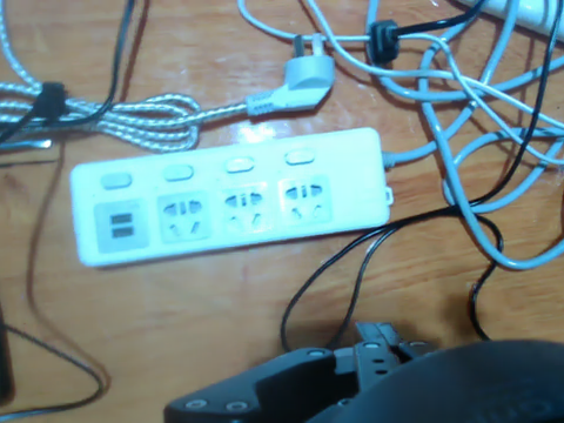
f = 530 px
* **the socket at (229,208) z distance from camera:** 363mm
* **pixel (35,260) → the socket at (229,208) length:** 150mm
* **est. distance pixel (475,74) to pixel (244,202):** 201mm
